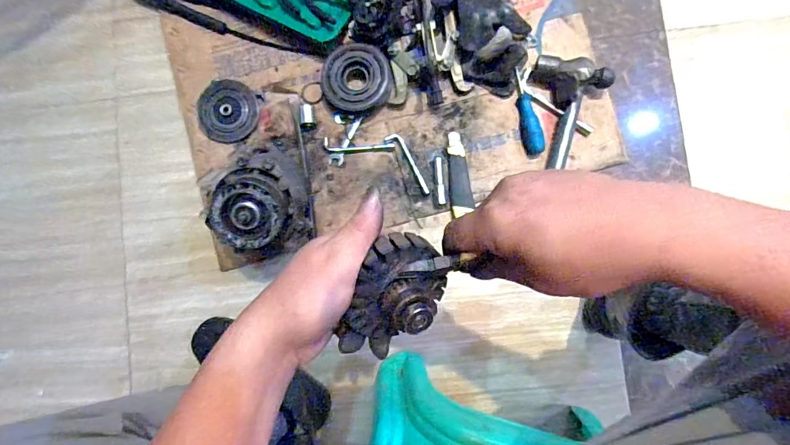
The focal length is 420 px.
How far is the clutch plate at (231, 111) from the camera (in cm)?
73.1
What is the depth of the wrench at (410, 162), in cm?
70.0
